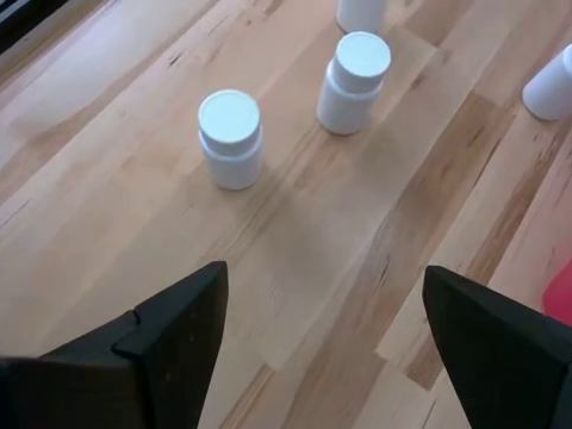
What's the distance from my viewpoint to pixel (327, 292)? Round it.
27 cm
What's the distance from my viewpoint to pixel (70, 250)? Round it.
26 cm
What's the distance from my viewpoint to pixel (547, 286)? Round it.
27 cm
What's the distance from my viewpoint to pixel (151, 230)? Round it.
27 cm
